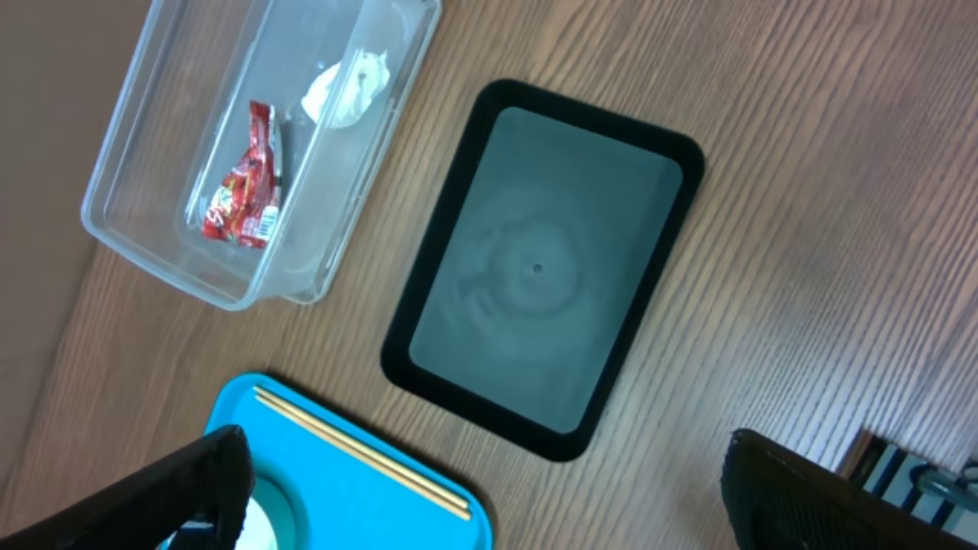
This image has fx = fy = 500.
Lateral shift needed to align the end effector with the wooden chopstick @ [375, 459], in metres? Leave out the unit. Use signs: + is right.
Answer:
-0.104
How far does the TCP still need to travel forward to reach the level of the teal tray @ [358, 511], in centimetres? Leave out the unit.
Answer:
26.1
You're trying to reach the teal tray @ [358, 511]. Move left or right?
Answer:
left
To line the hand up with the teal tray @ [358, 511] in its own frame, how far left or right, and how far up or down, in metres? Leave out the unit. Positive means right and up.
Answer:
[-0.122, -0.331]
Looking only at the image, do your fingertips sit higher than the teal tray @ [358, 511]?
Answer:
yes
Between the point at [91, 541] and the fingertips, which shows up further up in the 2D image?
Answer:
the fingertips
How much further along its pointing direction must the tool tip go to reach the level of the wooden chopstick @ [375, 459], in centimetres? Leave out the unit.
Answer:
27.5
